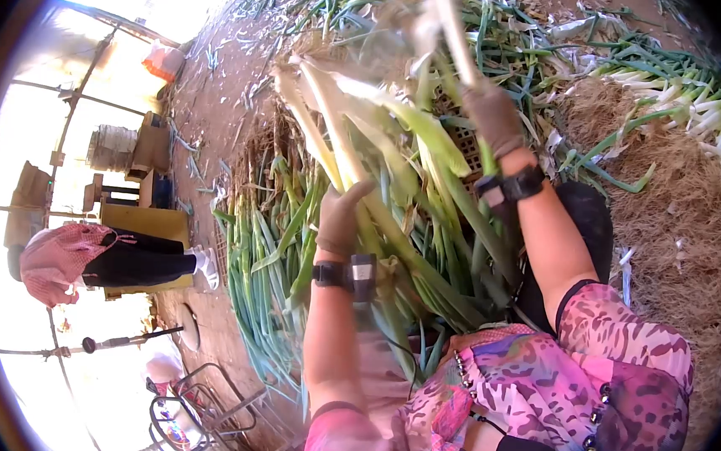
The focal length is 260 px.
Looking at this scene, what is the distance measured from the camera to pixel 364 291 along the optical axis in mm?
367

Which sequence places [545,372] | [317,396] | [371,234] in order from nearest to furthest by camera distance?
1. [545,372]
2. [317,396]
3. [371,234]

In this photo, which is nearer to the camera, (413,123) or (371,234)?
(413,123)

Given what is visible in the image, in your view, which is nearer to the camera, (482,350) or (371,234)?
(482,350)

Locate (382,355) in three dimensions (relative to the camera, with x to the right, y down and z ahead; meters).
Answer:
(0.042, 0.271, 0.488)

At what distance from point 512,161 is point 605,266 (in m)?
0.250

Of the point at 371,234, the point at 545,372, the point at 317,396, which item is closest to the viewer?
the point at 545,372

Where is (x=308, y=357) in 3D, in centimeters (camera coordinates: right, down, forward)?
(-7.6, 18.8, 32.9)

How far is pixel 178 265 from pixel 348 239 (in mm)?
1549

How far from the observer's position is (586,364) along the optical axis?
0.445ft

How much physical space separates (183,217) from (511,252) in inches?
81.57

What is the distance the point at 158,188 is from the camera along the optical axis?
1.753 metres

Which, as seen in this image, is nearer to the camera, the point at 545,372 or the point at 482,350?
the point at 545,372

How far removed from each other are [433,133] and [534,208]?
164mm

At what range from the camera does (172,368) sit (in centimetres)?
180.7

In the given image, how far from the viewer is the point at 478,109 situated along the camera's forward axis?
301mm

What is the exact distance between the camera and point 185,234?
63.25 inches

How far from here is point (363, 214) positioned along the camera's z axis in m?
0.397

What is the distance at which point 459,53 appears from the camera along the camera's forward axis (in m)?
0.316

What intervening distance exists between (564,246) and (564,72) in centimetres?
96.3

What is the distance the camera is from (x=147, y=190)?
1.763 meters

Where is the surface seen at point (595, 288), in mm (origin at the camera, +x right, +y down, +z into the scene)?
(277, 73, 201)

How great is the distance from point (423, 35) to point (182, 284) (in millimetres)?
2279
